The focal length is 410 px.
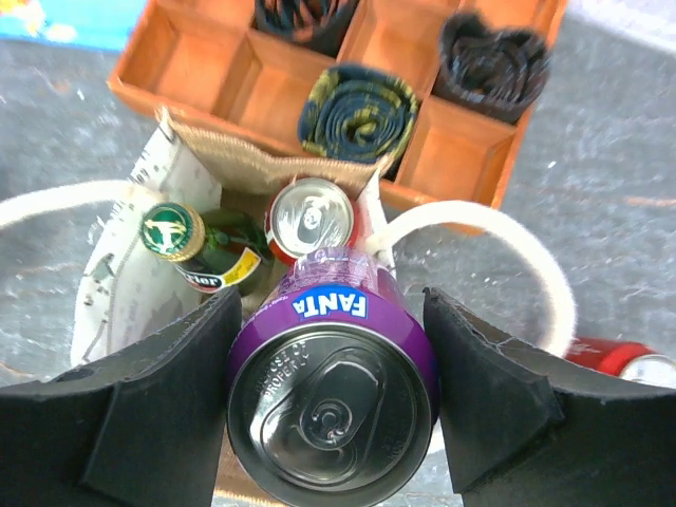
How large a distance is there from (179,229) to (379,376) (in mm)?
125

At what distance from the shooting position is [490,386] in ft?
0.28

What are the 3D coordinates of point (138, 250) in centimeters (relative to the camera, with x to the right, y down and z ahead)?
(-12.2, -0.2, 25.1)

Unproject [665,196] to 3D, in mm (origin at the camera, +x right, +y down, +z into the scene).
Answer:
(321, -57, 399)

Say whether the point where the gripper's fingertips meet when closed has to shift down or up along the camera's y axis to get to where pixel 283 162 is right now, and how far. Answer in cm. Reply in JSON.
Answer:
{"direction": "up", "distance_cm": 6.8}

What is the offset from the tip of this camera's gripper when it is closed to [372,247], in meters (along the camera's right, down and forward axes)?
(0.021, -0.021, 0.076)

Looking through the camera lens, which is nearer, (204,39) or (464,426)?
(464,426)

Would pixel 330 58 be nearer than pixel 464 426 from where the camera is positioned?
No

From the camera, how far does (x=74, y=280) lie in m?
0.37

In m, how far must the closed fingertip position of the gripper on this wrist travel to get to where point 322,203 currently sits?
0.12

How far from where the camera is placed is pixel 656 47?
0.42m

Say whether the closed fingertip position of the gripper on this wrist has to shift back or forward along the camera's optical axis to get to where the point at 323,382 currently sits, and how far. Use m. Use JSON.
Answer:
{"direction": "back", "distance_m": 0.045}

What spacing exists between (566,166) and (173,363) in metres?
0.42

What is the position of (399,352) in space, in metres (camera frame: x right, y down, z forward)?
(0.015, 0.024, 0.102)

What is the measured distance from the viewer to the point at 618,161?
40.1cm

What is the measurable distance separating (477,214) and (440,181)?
0.23 m

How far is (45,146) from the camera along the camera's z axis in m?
0.38

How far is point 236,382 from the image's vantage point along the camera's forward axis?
0.342 feet

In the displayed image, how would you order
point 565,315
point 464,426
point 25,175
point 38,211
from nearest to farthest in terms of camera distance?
point 464,426 → point 565,315 → point 38,211 → point 25,175

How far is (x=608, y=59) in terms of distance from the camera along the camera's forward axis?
0.41 meters

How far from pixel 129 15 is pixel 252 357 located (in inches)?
16.71

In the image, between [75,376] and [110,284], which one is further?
[110,284]

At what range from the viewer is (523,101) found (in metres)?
0.33

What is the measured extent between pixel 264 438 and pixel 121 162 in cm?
35.6

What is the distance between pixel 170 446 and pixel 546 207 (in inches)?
15.69

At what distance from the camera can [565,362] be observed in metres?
0.08

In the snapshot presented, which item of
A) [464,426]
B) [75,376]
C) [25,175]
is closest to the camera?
[75,376]
